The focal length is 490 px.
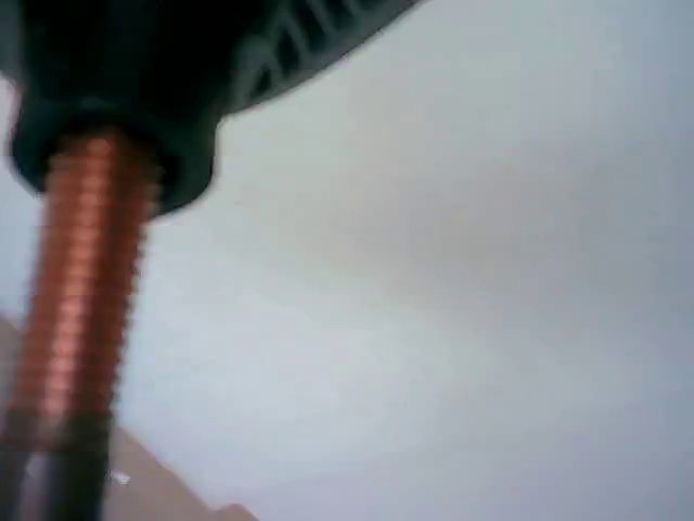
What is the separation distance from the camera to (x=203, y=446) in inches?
8.87

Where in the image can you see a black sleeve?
[193,163]

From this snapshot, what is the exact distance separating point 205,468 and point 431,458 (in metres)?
0.102

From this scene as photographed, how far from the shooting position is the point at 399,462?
0.227 m

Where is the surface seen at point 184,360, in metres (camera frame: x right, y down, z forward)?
(-0.077, 0.053, 0.243)

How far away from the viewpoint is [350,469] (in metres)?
0.224

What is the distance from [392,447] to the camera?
229 millimetres

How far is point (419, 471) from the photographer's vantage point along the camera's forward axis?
0.739ft

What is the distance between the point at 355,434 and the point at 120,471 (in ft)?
0.339

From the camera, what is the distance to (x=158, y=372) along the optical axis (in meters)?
0.242

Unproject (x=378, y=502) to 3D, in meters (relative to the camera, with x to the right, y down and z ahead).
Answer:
(0.017, 0.110, 0.218)

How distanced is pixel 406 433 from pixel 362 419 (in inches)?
0.83

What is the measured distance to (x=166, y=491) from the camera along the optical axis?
0.210 metres

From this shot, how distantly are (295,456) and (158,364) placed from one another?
0.264ft

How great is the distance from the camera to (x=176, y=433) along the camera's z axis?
0.748 feet
